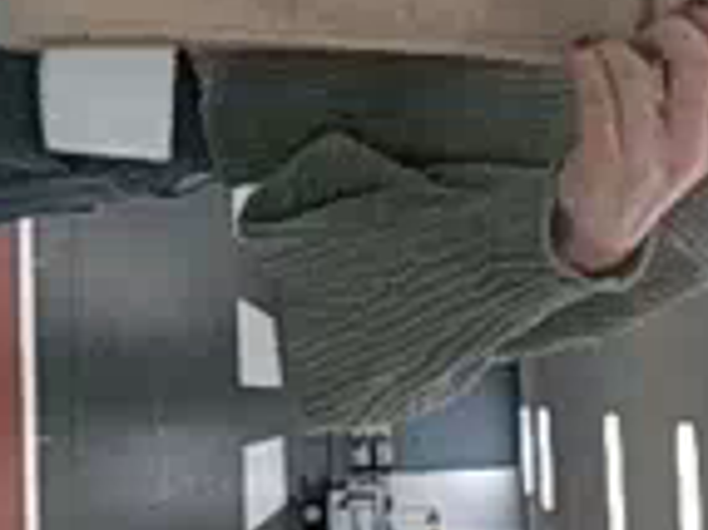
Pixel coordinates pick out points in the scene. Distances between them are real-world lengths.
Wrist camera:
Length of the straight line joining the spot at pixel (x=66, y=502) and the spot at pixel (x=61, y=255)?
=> The segment joining the spot at pixel (x=66, y=502) and the spot at pixel (x=61, y=255) has a length of 2.6 feet.
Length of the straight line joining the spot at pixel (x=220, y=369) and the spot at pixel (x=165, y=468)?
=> The segment joining the spot at pixel (x=220, y=369) and the spot at pixel (x=165, y=468) has a length of 4.7 feet.
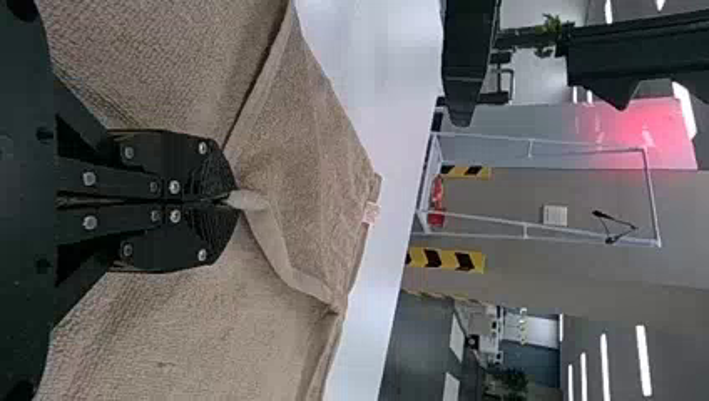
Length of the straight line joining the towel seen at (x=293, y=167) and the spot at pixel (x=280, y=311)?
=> The segment joining the towel seen at (x=293, y=167) and the spot at pixel (x=280, y=311) has a length of 0.4 feet.
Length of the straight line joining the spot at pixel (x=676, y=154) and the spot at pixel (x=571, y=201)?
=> The segment joining the spot at pixel (x=676, y=154) and the spot at pixel (x=571, y=201) has a length of 2.0 feet.
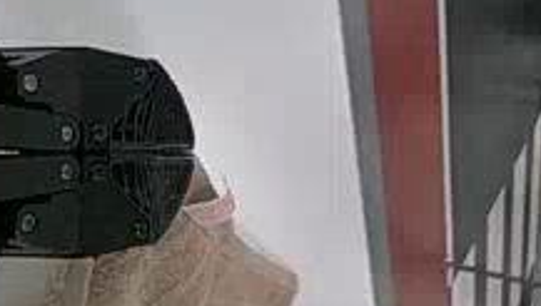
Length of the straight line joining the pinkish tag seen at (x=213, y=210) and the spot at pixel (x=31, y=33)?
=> The segment joining the pinkish tag seen at (x=213, y=210) and the spot at pixel (x=31, y=33) has a length of 0.5 feet.
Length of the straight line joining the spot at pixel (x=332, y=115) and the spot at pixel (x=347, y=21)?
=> The segment joining the spot at pixel (x=332, y=115) and the spot at pixel (x=347, y=21) has a length of 5.5 feet.
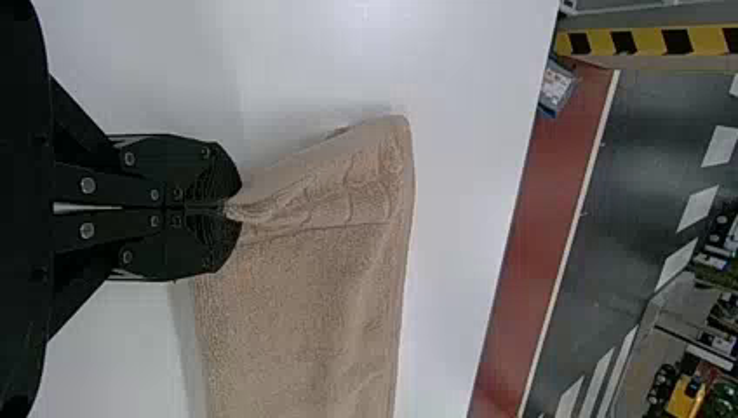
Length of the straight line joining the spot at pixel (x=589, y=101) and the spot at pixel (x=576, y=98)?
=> The segment joining the spot at pixel (x=589, y=101) and the spot at pixel (x=576, y=98) has a length of 0.6 feet.
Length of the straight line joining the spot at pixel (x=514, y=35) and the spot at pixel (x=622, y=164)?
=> The segment joining the spot at pixel (x=514, y=35) and the spot at pixel (x=622, y=164) has a length of 11.0 feet.
